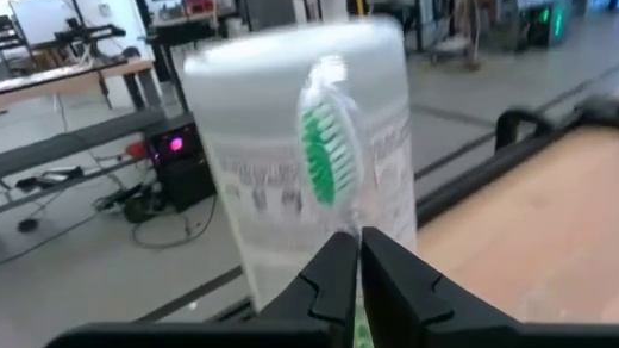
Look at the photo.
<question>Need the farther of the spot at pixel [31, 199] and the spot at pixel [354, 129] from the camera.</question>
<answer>spot at pixel [31, 199]</answer>
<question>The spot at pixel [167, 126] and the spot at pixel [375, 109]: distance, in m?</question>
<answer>2.24</answer>
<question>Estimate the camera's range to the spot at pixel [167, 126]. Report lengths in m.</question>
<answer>2.22</answer>
